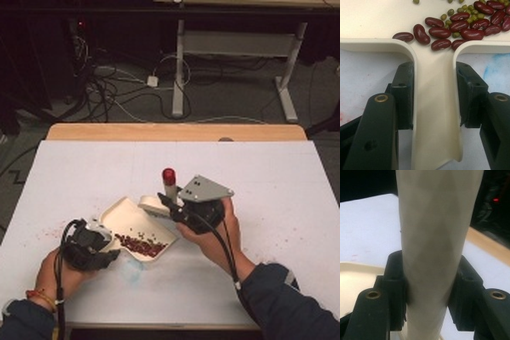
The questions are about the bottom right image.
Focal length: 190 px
Depth comparison of the dustpan at 343,282 and the spot at 445,282: the farther is the dustpan at 343,282.
The range offset of the spot at 361,245 beyond the spot at 424,275 is 251mm.
The photo places the spot at 347,261 at a depth of 285mm.
Depth-wise, of the spot at 384,333 and the spot at 473,281, the nearer is the spot at 384,333.
In camera coordinates, the spot at 383,306 has a depth of 63mm.
Going straight from the spot at 384,333 to the spot at 361,245 covers 296mm.
